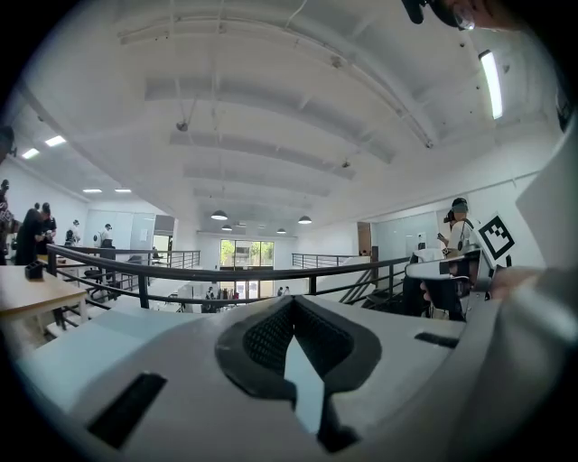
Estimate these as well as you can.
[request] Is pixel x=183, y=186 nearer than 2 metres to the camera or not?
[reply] No.
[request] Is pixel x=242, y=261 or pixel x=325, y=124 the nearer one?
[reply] It looks like pixel x=325, y=124 is nearer.
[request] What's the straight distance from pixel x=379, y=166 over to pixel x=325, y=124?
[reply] My estimate is 2.58 metres.
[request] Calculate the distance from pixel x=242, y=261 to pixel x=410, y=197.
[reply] Close to 7.97 metres.
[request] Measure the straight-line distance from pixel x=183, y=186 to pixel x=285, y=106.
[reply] approx 4.40 metres
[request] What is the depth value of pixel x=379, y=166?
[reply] Its depth is about 3.80 metres.
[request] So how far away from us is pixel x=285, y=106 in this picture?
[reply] It's 2.07 metres away.
